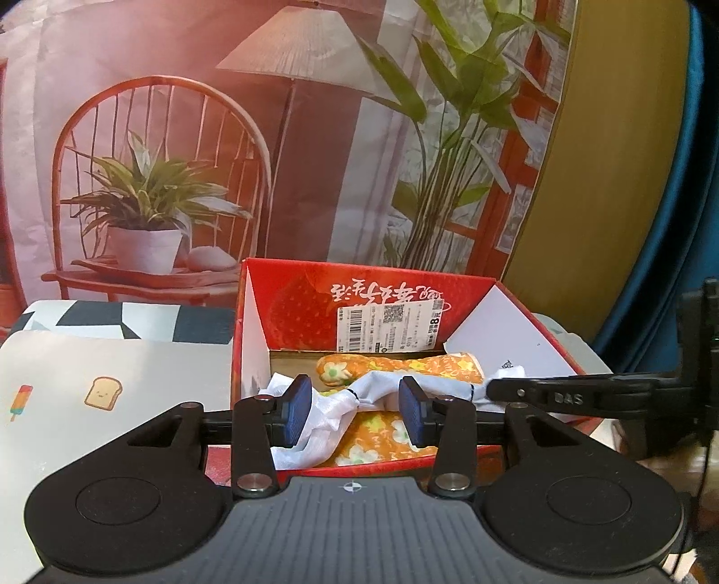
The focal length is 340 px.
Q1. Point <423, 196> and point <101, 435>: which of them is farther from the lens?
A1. Point <423, 196>

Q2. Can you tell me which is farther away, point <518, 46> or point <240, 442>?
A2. Point <518, 46>

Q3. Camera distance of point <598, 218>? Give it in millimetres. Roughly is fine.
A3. 547 mm

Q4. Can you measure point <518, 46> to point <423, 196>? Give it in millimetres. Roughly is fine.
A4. 355 mm

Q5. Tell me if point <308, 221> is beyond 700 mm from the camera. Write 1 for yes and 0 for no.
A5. 0

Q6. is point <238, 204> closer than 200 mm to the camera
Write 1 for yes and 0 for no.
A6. 0

